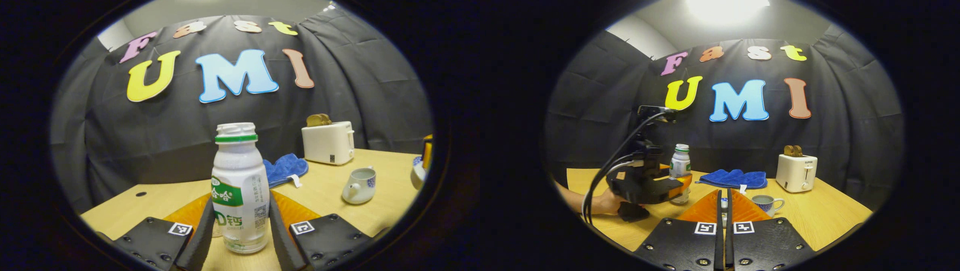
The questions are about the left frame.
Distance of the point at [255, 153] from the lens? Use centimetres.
10.7 cm.

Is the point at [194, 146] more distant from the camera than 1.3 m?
No.

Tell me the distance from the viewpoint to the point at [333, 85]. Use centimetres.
58.7 cm.

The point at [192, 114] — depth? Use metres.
0.517 m.

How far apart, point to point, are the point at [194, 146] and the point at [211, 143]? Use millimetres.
75 mm.

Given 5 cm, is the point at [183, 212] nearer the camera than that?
No.

